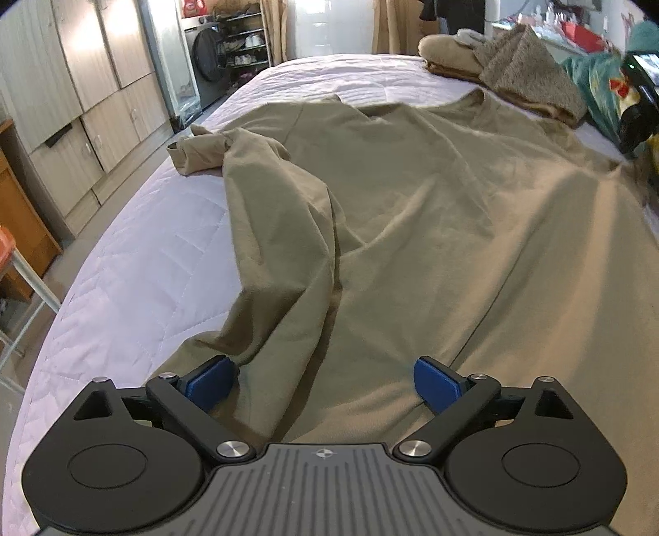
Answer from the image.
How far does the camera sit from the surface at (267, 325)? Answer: The surface at (267, 325) sits about 16.0 cm away.
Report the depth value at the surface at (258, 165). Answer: Somewhere near 19.6 cm.
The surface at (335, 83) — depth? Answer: I'd say 45.5 cm.
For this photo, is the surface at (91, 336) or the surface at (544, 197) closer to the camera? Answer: the surface at (91, 336)
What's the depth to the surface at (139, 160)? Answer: It's roughly 150.6 cm from the lens.
